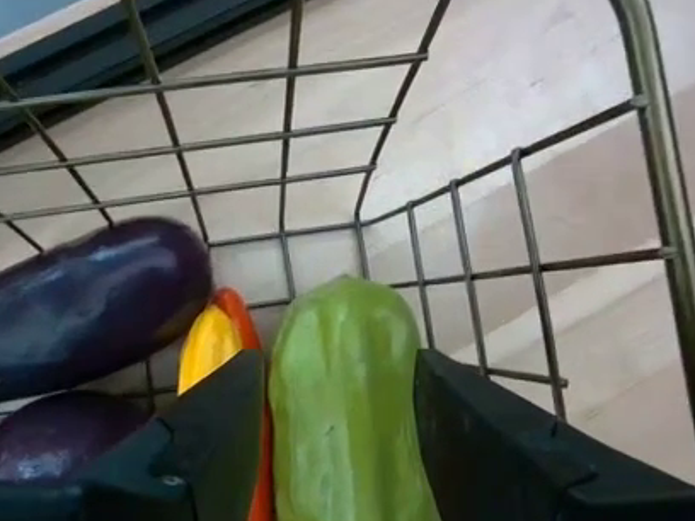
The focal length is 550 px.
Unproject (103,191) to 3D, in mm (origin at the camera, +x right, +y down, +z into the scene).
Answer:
(-92, -26, 200)

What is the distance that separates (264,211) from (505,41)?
11.8 cm

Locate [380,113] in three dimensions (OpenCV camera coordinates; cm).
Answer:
(1.2, -5.7, 22.0)

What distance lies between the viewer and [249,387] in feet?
0.291

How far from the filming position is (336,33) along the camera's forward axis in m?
0.220

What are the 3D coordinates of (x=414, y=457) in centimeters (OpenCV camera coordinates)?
(1.9, 5.8, 16.2)

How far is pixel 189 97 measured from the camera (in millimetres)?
209

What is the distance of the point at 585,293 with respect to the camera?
0.744 feet

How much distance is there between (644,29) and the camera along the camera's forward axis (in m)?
0.093

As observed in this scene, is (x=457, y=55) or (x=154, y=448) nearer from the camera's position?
(x=154, y=448)

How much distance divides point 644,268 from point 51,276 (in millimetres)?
219

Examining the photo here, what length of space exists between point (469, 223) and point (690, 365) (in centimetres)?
13.3

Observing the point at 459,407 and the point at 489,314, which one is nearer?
the point at 459,407

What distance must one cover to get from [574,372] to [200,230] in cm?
15.5

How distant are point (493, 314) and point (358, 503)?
0.098m

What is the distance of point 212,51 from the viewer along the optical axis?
0.212 metres

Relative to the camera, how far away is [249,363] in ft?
0.315

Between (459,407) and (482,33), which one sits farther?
(482,33)

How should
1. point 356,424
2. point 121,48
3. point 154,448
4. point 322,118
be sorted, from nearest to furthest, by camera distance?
1. point 154,448
2. point 356,424
3. point 121,48
4. point 322,118

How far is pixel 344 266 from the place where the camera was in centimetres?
21.2

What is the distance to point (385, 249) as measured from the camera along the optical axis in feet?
0.707

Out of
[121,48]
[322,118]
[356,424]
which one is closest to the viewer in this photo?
[356,424]

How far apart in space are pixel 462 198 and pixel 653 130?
12.9 centimetres
